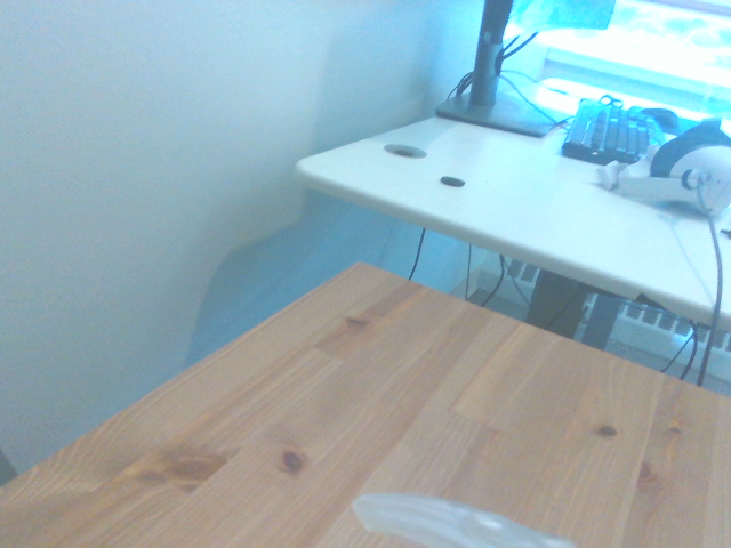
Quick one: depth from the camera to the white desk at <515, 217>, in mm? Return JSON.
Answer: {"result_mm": 950}
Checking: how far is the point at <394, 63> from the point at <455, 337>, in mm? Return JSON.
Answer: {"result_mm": 832}
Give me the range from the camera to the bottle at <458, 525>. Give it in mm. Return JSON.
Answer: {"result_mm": 416}
